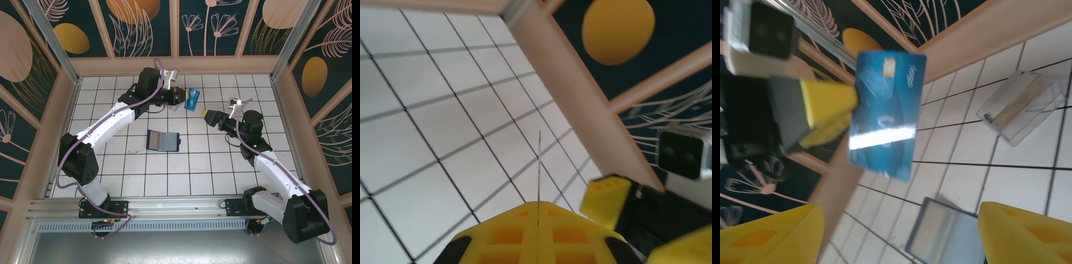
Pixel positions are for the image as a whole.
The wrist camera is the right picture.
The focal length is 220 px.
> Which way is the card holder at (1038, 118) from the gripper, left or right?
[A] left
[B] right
B
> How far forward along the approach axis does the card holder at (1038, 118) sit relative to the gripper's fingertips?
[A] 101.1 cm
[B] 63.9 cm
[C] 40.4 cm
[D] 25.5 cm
D
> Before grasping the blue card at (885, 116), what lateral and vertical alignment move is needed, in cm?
Left by 1.0 cm, then up by 1.6 cm.
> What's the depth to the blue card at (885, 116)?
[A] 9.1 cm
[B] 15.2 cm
B
